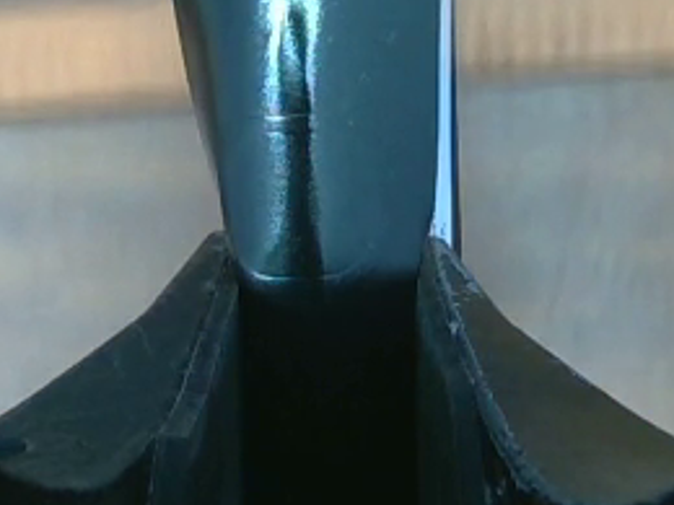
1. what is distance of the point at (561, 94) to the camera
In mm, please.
Estimated at 218 mm.
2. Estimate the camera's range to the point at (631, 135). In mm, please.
I'd say 219 mm.
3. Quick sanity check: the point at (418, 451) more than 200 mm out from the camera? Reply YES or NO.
NO
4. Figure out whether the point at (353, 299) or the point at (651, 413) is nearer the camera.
The point at (353, 299) is closer.
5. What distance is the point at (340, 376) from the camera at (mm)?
It's roughly 127 mm from the lens.
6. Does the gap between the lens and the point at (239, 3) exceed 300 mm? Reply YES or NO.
NO
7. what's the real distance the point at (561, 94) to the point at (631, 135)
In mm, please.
That's roughly 18 mm.
